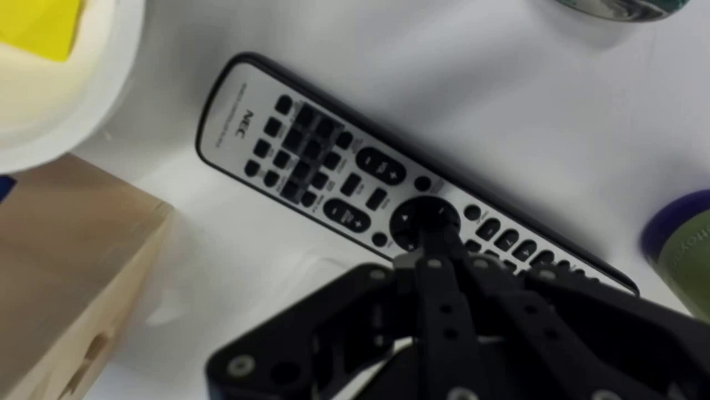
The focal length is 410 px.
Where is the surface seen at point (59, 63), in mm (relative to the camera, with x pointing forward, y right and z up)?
(154, -113, 52)

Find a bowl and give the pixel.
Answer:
[125, 61]

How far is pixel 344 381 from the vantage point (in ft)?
0.359

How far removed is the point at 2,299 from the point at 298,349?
0.107 m

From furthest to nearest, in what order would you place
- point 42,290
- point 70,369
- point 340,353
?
1. point 70,369
2. point 42,290
3. point 340,353

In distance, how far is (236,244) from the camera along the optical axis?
0.209m

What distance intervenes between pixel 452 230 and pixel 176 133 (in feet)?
0.413

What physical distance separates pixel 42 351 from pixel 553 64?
0.199 metres

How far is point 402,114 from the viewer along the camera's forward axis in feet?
0.553

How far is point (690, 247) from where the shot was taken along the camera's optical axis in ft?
0.553

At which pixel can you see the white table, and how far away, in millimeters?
[216,245], 210 millimeters

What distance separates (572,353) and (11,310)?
159mm

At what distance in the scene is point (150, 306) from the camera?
23.6cm

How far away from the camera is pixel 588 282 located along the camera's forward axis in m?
0.117

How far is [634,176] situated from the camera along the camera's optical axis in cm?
17.5

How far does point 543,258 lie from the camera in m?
0.177

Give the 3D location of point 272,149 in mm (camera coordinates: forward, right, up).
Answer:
(159, -33, 20)

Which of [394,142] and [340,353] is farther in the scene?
[394,142]

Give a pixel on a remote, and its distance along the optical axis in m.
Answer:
(407, 186), 0.163 m

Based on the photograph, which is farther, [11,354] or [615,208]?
[615,208]
